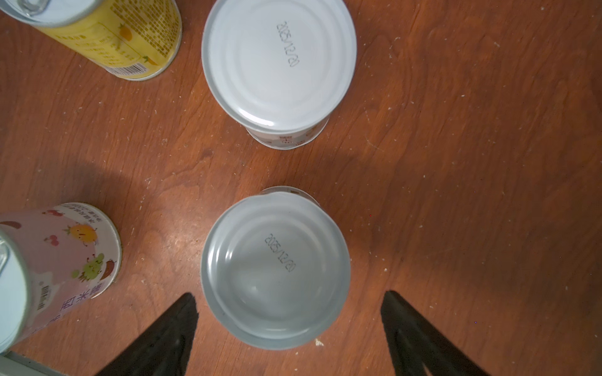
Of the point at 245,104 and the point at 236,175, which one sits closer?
the point at 245,104

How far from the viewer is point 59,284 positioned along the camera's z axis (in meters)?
0.126

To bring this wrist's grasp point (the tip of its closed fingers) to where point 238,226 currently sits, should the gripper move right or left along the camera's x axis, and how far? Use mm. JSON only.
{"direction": "left", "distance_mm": 24}

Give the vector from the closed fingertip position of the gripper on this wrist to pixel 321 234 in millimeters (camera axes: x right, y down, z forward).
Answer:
(18, -27, 10)

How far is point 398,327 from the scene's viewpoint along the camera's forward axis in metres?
0.082

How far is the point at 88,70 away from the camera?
16.9 centimetres

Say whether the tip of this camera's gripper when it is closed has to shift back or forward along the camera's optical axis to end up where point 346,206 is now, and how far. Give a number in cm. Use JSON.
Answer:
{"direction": "forward", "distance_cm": 7.1}

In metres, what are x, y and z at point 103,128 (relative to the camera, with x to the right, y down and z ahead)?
(-0.148, -0.041, 0.170)

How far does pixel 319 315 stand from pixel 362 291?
3.07 inches

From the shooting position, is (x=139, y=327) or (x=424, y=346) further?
(x=139, y=327)

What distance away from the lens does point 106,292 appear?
17.4 centimetres

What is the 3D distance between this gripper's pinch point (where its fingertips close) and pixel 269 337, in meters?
0.028

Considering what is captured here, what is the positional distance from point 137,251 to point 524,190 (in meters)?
0.307

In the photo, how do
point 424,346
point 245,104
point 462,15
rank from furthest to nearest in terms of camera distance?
point 462,15, point 245,104, point 424,346

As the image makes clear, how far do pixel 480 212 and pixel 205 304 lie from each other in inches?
8.94

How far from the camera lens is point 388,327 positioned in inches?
3.61

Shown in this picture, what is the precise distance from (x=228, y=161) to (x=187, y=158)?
33 mm

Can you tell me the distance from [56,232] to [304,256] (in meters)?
0.157

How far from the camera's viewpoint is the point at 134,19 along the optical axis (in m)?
0.127

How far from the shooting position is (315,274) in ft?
0.347

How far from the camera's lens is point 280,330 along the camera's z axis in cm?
10.7

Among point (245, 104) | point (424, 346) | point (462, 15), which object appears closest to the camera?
point (424, 346)

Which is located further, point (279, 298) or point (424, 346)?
point (279, 298)

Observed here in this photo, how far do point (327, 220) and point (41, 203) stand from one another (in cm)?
23.2

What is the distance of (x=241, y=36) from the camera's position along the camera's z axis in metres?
0.104

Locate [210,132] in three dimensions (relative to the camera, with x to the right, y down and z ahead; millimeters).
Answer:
(-61, -38, 168)

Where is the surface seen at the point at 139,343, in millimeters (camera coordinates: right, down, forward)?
(-47, 48, 67)
